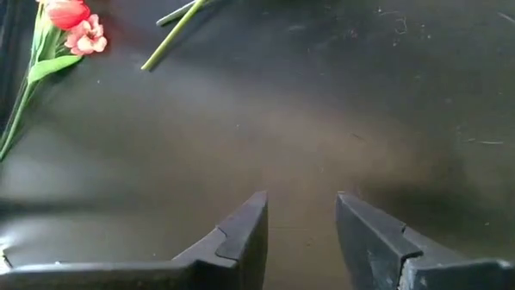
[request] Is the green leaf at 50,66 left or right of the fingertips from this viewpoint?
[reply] Left.
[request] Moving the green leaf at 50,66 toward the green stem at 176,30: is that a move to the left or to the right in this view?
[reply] Right.
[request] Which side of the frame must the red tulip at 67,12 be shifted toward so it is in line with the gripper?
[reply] Right.
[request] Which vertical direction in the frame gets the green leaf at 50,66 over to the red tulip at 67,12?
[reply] Up.
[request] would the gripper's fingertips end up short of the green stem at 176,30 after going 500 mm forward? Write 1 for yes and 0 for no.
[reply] 0
